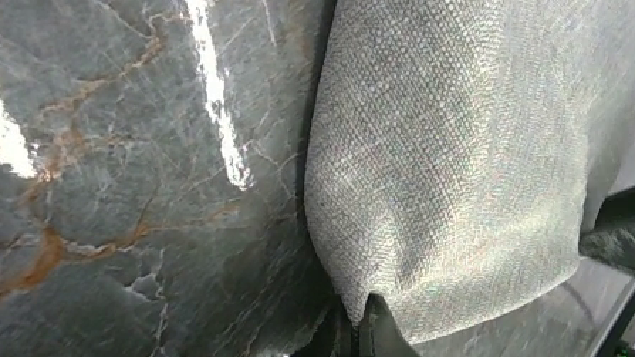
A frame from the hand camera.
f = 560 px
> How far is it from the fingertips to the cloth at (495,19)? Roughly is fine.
The cloth is 8 cm away.
